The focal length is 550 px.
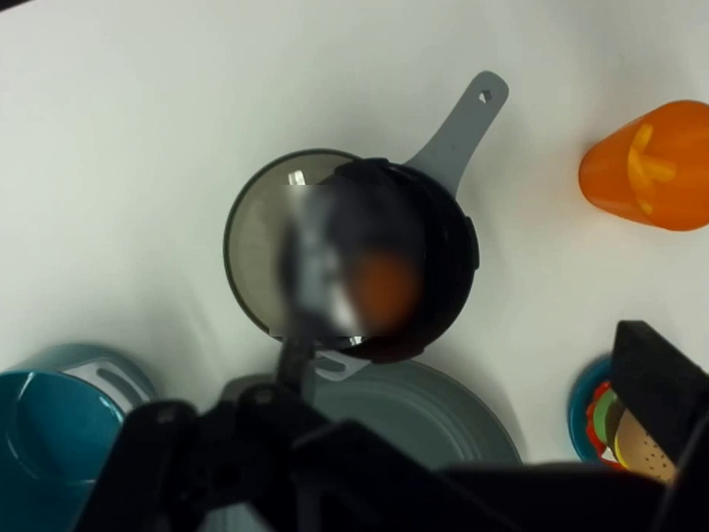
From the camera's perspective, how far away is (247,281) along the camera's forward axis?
0.319 meters

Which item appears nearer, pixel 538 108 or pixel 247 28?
pixel 247 28

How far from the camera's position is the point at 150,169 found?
1.239 ft

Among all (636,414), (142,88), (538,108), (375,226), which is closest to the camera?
(636,414)

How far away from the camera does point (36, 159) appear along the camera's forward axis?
0.368 meters

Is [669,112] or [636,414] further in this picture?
[669,112]

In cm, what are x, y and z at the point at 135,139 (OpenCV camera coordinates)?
(-14.8, -8.5, 37.5)

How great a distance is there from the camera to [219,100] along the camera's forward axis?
379mm

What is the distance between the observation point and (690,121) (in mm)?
343

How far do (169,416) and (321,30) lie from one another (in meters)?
0.336

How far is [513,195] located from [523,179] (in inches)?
0.54

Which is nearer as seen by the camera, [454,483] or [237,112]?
[454,483]

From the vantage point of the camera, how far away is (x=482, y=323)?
1.364 feet

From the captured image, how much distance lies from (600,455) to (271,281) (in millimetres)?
266

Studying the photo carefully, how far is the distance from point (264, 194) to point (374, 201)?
0.210 feet

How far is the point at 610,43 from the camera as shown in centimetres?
40.6

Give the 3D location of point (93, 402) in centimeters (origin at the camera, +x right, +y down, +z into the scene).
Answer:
(-18.0, 9.4, 38.2)

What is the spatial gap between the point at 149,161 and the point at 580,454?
0.377 metres

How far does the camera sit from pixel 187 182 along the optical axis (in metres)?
0.382

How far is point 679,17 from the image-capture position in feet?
1.343

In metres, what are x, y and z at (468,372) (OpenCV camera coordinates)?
(0.086, 0.081, 0.418)

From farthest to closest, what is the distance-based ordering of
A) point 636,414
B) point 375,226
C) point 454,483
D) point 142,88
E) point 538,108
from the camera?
point 538,108, point 142,88, point 375,226, point 636,414, point 454,483

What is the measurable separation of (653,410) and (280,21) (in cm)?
33.9
